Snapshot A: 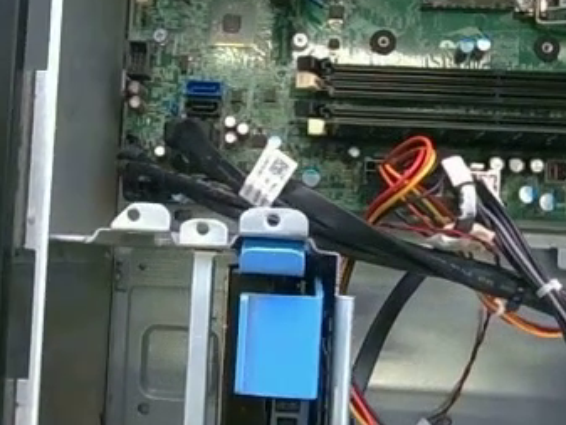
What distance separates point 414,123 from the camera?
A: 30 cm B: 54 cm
A
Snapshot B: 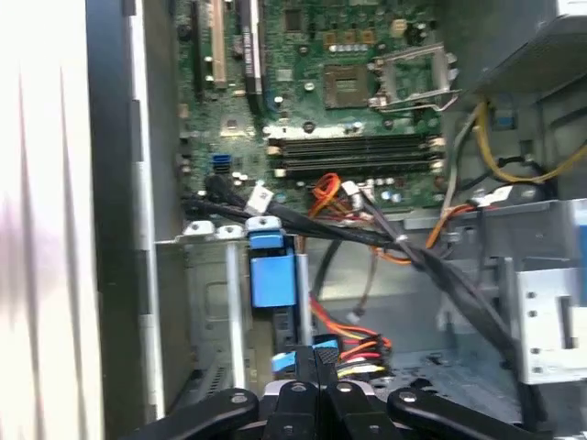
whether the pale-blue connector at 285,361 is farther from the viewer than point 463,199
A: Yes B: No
B
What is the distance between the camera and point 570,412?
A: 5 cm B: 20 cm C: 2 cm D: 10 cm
B
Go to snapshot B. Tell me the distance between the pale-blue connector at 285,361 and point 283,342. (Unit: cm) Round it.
1 cm.
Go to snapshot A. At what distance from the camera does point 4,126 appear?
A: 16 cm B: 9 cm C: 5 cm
A
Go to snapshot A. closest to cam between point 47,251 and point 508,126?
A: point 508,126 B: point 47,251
B
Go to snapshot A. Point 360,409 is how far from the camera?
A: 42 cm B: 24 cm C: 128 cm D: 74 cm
B
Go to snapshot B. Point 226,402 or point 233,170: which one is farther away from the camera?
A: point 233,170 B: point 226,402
A
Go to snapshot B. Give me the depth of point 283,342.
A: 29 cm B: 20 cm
B
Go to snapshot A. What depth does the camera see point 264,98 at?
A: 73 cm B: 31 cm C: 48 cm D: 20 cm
B
